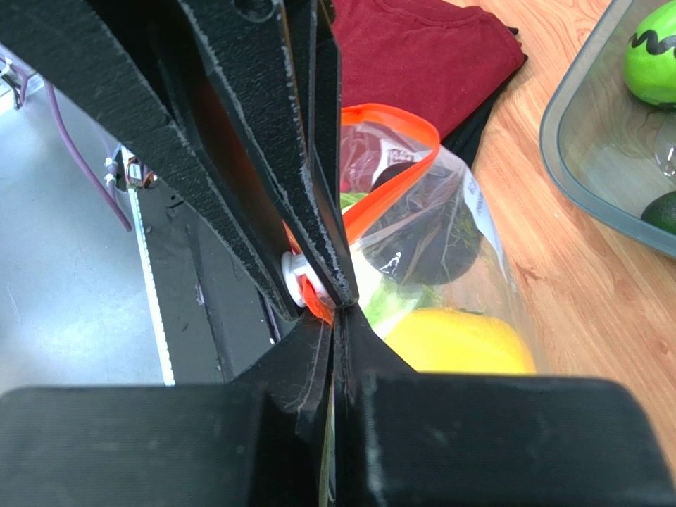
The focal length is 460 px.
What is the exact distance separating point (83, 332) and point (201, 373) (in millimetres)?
179

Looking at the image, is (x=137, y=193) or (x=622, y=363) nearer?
(x=622, y=363)

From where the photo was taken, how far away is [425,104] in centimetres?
44.5

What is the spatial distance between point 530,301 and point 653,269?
0.097m

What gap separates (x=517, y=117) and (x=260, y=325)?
33.0cm

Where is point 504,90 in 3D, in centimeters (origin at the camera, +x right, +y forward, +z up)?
(16.9, 46.1, 16.6)

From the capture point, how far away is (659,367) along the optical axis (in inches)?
13.60

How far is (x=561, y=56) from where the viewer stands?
1.490ft

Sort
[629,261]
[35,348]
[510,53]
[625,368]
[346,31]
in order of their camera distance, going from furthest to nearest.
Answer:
[35,348], [346,31], [510,53], [629,261], [625,368]

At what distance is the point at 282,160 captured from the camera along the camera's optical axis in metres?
0.094

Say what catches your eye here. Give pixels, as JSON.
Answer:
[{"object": "red-orange zipper", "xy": [396, 196]}]

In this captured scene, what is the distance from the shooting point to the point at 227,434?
0.033 meters

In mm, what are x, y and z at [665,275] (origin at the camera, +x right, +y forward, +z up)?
(262, 364, -18)

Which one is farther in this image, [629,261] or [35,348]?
[35,348]

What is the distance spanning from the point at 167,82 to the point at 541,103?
17.44 inches

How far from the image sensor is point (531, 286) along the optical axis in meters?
0.394

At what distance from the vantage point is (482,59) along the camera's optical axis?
1.448 feet

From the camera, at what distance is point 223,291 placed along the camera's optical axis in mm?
488
